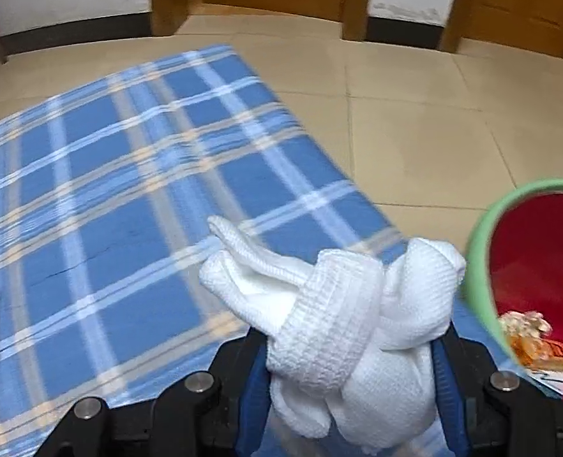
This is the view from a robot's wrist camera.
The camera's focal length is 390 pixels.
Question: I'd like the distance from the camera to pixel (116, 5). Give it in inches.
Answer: 59.5 in

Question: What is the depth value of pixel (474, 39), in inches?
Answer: 65.5 in

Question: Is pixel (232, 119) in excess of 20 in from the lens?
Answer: no

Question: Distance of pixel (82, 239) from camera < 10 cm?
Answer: no

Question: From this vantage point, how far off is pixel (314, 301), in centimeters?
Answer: 9.4 cm

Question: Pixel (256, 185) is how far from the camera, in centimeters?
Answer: 25.3 cm

